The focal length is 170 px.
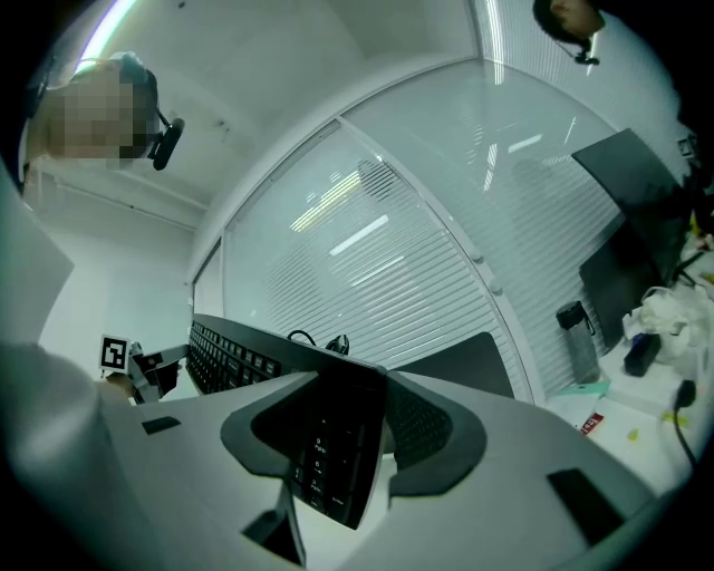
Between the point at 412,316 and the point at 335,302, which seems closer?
the point at 412,316

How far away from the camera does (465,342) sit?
1.088 feet

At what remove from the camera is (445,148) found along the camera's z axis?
0.458 meters

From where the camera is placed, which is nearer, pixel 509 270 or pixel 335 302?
pixel 509 270

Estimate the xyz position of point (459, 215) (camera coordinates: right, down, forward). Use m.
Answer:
(0.299, -0.211, 0.415)

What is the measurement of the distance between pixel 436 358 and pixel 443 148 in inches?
27.23

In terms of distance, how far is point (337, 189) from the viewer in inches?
26.60

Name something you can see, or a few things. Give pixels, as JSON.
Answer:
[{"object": "keyboard", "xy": [334, 446]}]

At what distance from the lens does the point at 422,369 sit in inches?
14.40

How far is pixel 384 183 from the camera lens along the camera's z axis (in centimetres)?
56.3

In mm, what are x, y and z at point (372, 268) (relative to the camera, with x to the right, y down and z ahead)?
(55, -66, 521)

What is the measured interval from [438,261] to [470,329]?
196mm

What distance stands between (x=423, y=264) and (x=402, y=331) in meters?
0.195

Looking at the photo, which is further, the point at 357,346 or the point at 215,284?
the point at 215,284

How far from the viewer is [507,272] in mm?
336

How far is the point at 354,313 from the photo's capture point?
51.9 cm

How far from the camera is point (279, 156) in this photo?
95.8 centimetres

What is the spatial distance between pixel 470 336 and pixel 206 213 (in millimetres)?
2751
